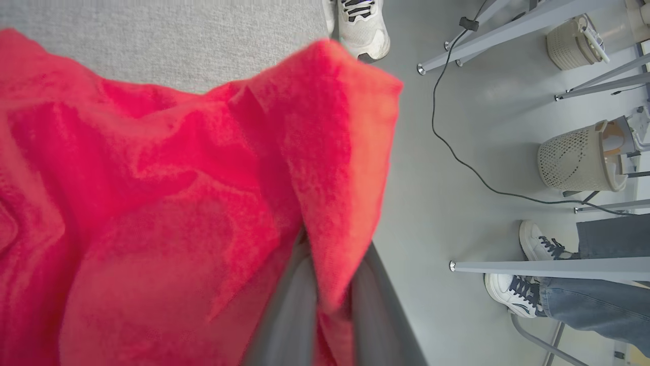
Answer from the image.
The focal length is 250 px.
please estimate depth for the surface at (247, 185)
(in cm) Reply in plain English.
The depth is 12 cm.
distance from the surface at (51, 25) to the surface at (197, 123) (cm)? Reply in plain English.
roughly 12 cm
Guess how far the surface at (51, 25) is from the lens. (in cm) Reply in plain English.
The camera is 14 cm from the surface at (51, 25).
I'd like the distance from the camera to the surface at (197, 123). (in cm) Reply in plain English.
12 cm, roughly.
